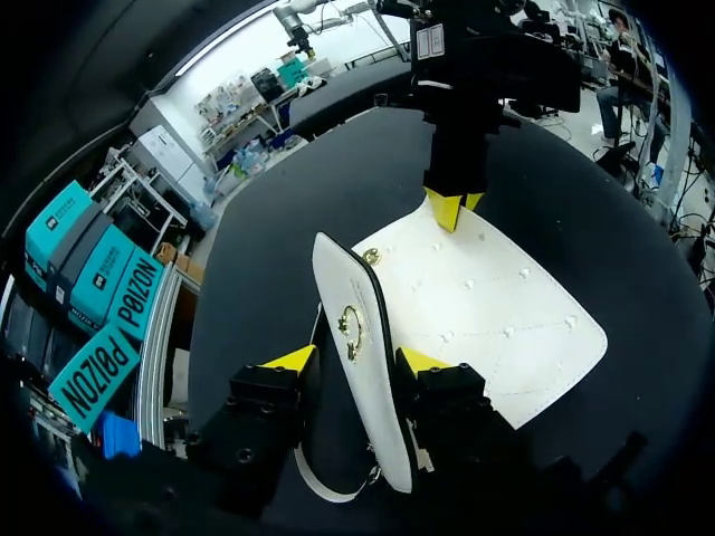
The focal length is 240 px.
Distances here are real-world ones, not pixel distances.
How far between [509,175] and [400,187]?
0.501 ft

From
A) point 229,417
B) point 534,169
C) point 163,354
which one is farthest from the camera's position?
point 163,354

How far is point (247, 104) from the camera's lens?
10.563 ft

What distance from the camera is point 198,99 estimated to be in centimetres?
279.6

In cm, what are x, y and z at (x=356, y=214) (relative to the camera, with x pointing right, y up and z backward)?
(0.0, 7.0, -31.7)

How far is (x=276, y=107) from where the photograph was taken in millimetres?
3218

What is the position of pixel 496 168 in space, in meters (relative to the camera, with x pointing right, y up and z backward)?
(0.186, 0.131, -0.256)

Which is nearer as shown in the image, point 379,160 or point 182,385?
point 379,160

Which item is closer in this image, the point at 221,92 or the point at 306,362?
the point at 306,362

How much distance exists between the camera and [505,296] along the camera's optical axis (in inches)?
5.75

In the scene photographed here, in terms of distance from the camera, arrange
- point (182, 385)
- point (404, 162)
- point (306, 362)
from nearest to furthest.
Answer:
point (306, 362)
point (404, 162)
point (182, 385)

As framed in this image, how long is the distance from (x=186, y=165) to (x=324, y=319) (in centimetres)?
441.9

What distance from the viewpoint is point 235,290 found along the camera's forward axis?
350 mm

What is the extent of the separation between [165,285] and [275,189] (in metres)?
0.613

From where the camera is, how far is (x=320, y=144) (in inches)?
21.87

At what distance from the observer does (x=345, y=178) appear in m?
0.388

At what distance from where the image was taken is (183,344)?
887 mm

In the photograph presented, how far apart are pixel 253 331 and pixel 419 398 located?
0.863ft

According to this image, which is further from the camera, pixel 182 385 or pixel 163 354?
pixel 182 385

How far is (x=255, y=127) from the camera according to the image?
3412 mm

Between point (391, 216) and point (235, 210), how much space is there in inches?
18.79

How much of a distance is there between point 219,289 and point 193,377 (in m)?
0.168

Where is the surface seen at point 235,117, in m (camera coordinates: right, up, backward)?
(-2.252, 2.748, -3.316)
